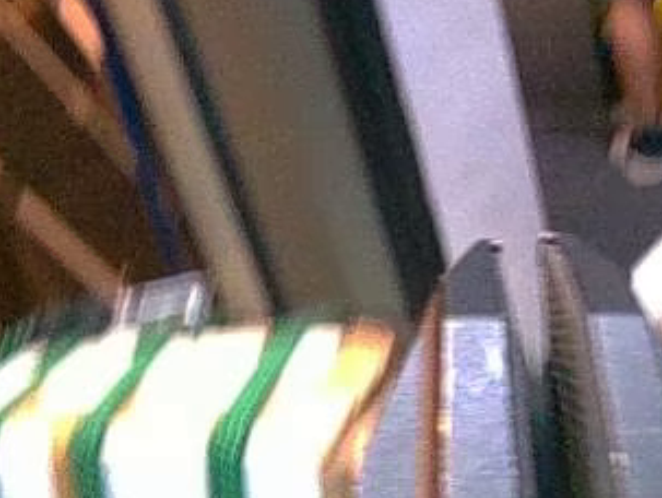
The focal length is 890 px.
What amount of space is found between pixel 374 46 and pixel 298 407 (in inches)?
24.76

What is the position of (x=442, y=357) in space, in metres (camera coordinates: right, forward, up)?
(0.010, 0.080, -0.010)

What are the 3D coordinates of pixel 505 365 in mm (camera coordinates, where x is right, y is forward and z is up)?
(16, 79, -10)

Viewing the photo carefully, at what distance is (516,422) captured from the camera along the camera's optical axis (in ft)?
0.245

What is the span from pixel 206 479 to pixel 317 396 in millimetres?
54

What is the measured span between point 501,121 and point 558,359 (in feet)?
3.222

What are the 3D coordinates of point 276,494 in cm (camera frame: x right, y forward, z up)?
(-1.6, 28.6, -7.5)

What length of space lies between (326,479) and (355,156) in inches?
26.48

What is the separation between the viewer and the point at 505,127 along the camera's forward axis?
1038 millimetres

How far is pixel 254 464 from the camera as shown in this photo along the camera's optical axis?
301 mm

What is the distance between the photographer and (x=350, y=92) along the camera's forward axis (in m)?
0.900

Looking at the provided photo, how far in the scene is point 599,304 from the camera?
8.0 centimetres

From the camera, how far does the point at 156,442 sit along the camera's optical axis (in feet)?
1.081

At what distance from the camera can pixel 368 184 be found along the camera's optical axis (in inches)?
37.13

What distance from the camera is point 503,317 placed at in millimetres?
84

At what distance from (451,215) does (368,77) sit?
0.654 feet

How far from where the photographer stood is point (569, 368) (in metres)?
0.077
